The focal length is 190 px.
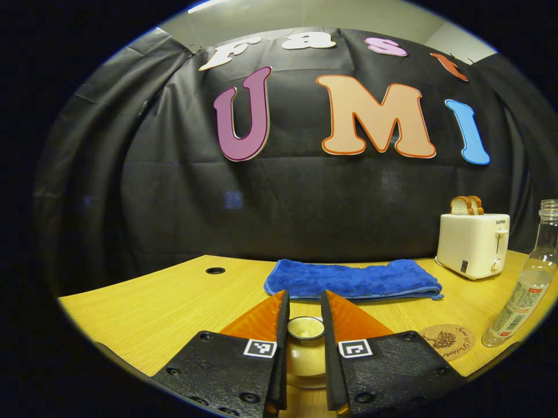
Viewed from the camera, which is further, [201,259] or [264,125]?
[201,259]

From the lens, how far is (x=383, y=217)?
42.4 cm

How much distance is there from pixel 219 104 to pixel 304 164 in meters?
0.388

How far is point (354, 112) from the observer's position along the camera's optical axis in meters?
0.396

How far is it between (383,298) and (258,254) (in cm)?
38.6

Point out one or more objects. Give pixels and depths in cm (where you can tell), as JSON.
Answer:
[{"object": "coaster", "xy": [448, 341]}, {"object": "folded blue towel", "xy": [353, 280], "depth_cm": 28.2}, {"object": "pale teacup lid", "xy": [306, 328]}]

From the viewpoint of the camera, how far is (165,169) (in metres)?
0.568

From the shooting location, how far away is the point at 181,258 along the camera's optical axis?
0.585 meters

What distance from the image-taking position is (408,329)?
147mm

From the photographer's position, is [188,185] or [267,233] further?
[188,185]

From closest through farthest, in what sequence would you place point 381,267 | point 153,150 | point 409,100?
point 381,267
point 409,100
point 153,150

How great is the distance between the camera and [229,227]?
564 mm

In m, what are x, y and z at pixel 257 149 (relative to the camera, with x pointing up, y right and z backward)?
(0.170, -0.057, -0.447)

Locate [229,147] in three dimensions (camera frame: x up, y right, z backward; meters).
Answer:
(0.210, -0.154, -0.527)

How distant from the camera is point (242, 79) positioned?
1.644 feet

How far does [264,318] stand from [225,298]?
0.795ft

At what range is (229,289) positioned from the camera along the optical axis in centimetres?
33.4

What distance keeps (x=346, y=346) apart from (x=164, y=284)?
0.399m
